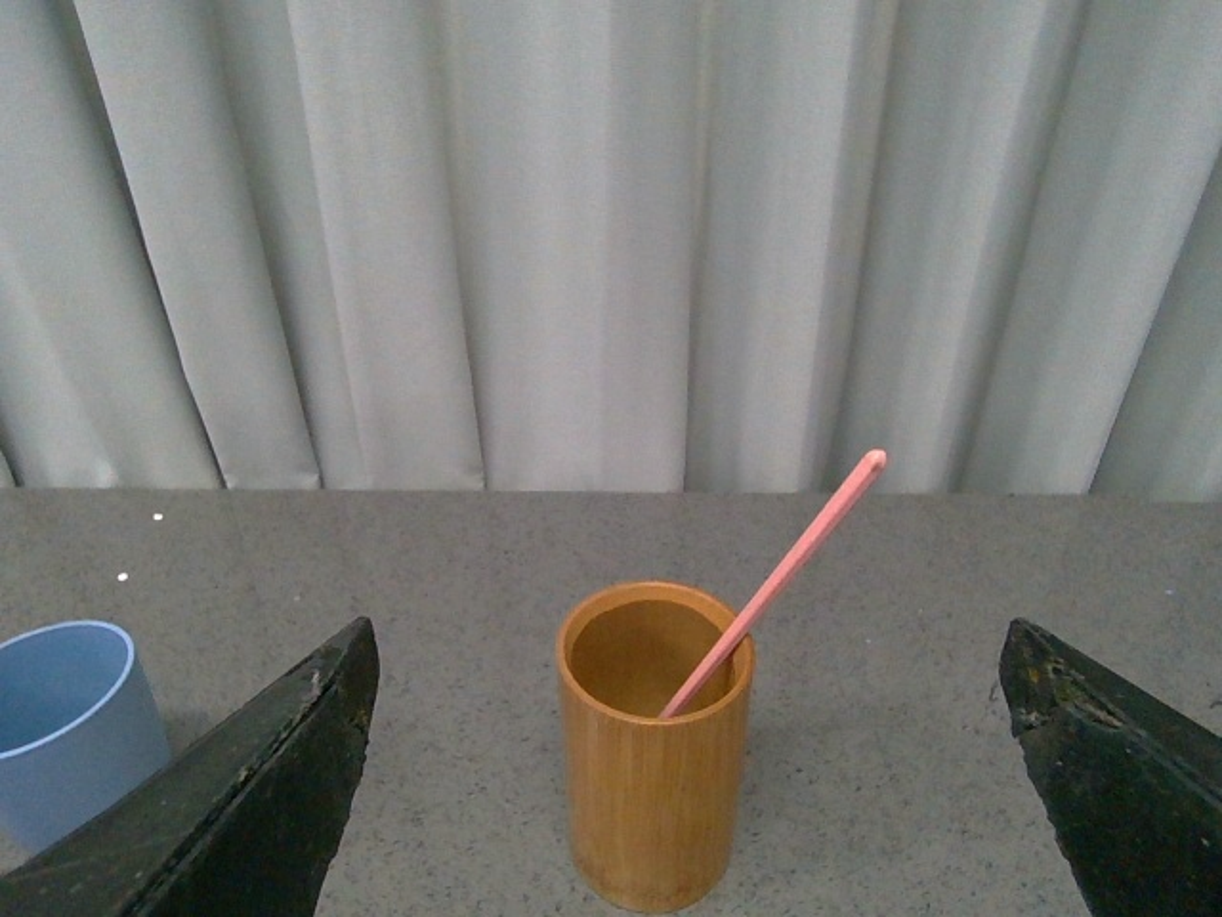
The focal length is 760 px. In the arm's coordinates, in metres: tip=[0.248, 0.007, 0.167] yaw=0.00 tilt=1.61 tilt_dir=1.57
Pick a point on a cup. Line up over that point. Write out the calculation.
Cup: pixel (655, 782)
Spot straight below the gripper: below the picture
Gap right in the picture: about 0.003 m
Gap up in the picture: about 0.122 m
Picture right, in the arm's axes = (cos(yaw), sin(yaw)) = (cos(0.00), sin(0.00)) = (1.000, 0.000)
Picture up, in the arm's axes = (-sin(yaw), cos(yaw)) = (0.000, 1.000)
Move = gap right * picture right + gap up * picture up = 0.003 * (1.000, 0.000) + 0.122 * (0.000, 1.000) = (0.003, 0.122) m
Goal = tip + move = (0.248, 0.007) + (0.003, 0.122) = (0.251, 0.129) m
Distance to move = sqrt(0.003^2 + 0.122^2) = 0.122 m
Already lined up (within 0.02 m)? 0.122 >= 0.02, so no
